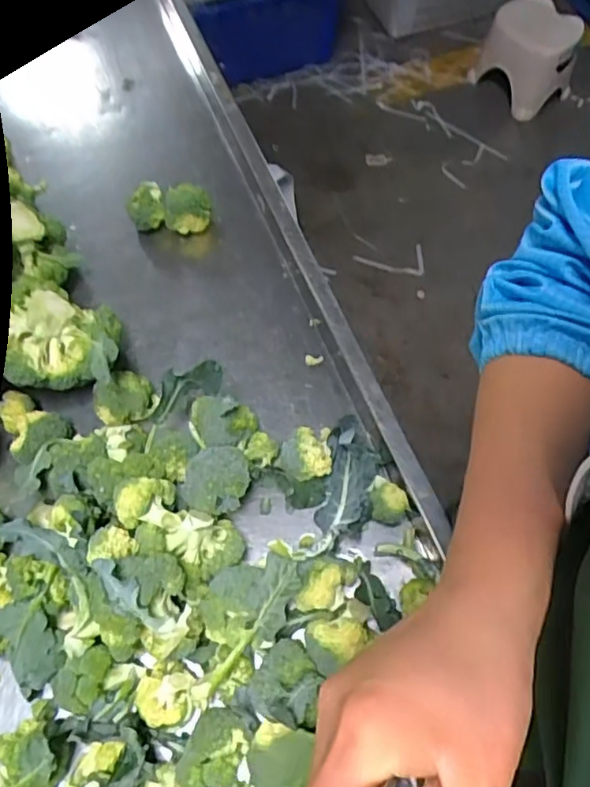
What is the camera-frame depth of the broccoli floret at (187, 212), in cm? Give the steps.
Edge pixels: (185, 183), (185, 236)
Physical size parallel to the image plane: about 6.5 cm
Apparent size = 236 - 183 = 53 px
Focal length: about 610 px
Depth = focal length * physical size / apparent size = 610 * 6.5 / 53 = 74.8 cm
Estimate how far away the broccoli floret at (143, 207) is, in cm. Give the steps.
Edge pixels: (146, 181), (145, 233)
Physical size parallel to the image plane: about 6.3 cm
Apparent size = sqrt((146 - 145)^2 + (233 - 181)^2) = 52 px
Depth = focal length * physical size / apparent size = 610 * 6.3 / 52 = 73.9 cm
